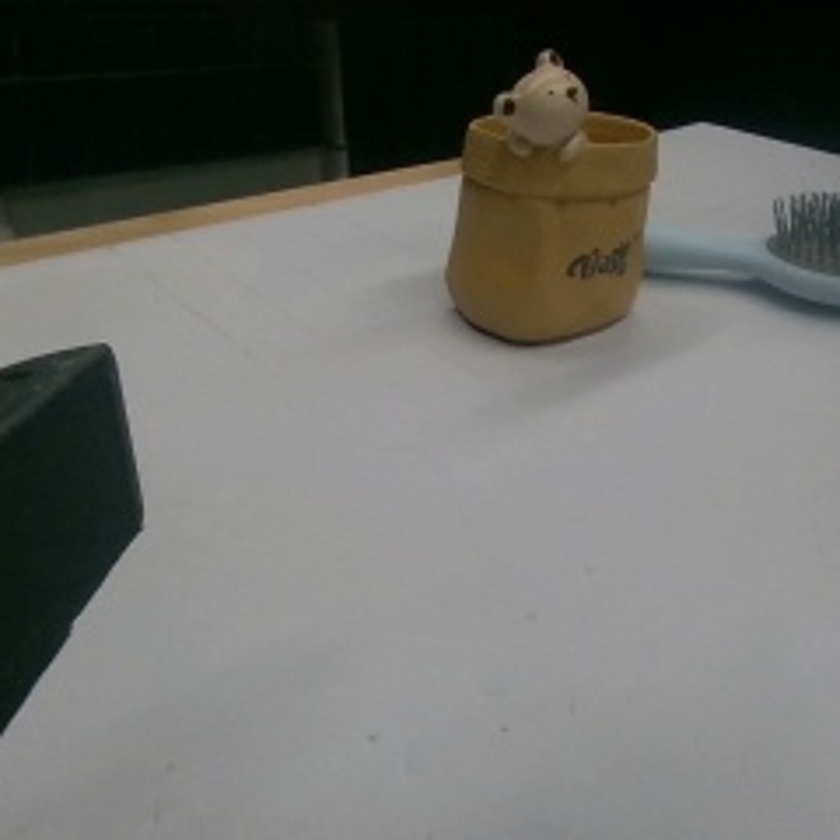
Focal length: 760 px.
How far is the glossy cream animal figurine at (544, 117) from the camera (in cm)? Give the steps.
Actual size: about 3.1 cm
Edges: (513, 149), (580, 82)
Size in pixels = sqrt((580 - 513)^2 + (149 - 82)^2) = 95 px
Depth = focal length * actual size / size in pixels = 760 * 3.1 / 95 = 24.8 cm
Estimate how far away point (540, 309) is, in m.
0.30
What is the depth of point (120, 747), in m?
0.15
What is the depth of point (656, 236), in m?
0.36
